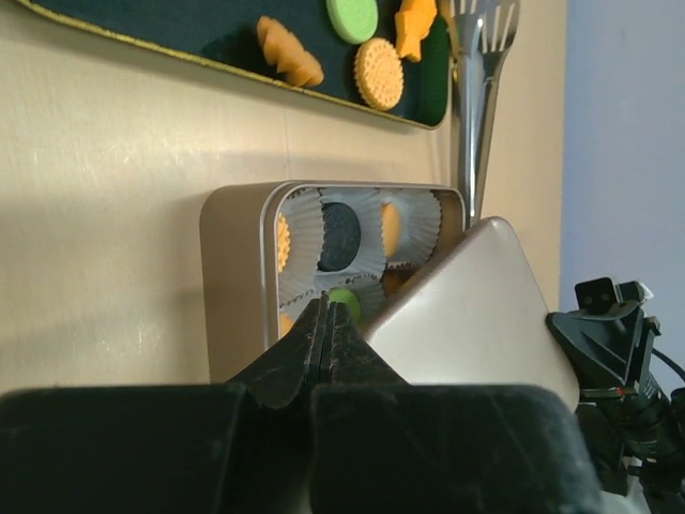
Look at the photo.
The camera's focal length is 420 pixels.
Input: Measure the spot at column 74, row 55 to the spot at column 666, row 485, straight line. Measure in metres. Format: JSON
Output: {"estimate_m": 0.556}
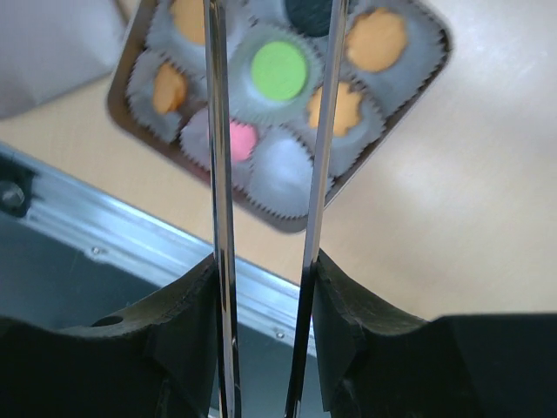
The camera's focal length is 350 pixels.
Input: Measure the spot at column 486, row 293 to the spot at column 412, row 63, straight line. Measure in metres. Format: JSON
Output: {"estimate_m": 0.248}
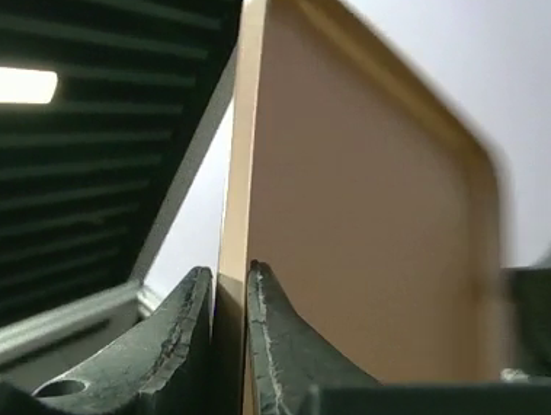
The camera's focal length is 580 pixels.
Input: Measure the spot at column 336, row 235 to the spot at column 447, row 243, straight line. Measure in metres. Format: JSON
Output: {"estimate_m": 0.095}
